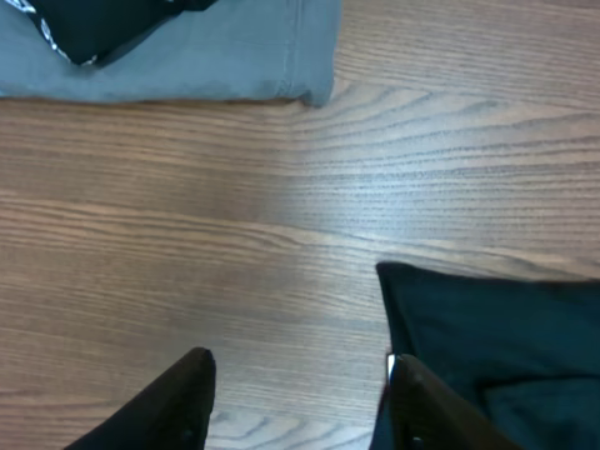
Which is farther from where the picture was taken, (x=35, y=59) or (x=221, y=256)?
(x=221, y=256)

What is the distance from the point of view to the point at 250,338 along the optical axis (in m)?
0.339

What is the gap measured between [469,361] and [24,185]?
39.3 centimetres

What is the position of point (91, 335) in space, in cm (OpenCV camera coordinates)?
(-17.4, 9.3, 33.9)

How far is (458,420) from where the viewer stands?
6.2 cm

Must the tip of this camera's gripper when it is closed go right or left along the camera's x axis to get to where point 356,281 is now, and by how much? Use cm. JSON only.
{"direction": "right", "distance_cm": 4.7}

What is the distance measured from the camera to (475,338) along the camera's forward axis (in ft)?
1.081

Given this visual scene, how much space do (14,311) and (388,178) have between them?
0.330m

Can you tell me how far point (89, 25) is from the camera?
249 millimetres

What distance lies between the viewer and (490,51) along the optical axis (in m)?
0.326

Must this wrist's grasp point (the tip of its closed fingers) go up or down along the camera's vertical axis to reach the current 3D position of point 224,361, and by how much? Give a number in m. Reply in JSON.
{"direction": "down", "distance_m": 0.081}

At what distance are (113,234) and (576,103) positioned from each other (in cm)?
39.6

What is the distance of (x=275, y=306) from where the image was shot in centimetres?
33.8

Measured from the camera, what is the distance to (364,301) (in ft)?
1.107

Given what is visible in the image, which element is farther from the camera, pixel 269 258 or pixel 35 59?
pixel 269 258

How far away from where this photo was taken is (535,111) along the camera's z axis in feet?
1.077

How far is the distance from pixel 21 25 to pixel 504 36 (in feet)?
1.157

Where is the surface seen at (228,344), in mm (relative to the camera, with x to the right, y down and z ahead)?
(-60, 100, 340)

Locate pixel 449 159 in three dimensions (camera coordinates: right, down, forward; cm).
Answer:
(12.2, -5.4, 33.1)

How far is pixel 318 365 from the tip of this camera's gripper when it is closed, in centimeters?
26.0

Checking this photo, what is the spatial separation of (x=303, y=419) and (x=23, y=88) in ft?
1.074

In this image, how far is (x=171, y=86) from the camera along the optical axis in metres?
0.277

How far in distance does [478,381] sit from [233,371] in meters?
0.203

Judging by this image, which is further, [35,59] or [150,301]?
[150,301]

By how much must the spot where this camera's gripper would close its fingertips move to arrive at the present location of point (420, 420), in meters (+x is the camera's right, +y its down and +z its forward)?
(0.022, 0.002, -0.022)
